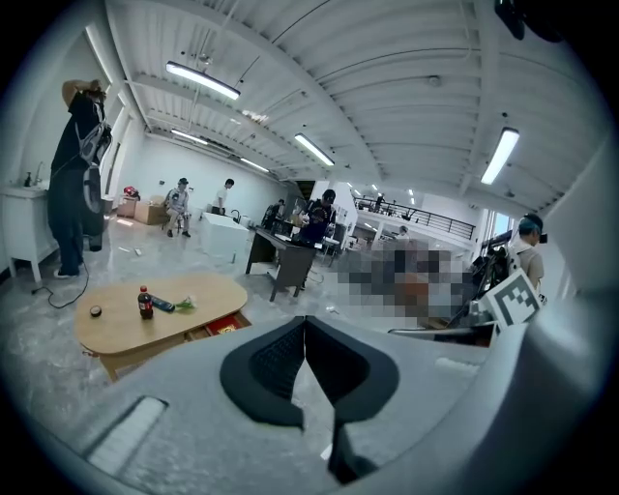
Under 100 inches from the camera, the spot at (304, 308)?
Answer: yes
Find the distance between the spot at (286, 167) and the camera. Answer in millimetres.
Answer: ~5007 millimetres
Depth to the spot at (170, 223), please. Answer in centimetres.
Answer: ~241.2 centimetres
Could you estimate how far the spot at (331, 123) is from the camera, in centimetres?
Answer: ~215.4 centimetres
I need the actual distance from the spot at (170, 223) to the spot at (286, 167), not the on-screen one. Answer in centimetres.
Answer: ~413.5 centimetres
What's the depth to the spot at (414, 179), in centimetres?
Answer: ~285.0 centimetres
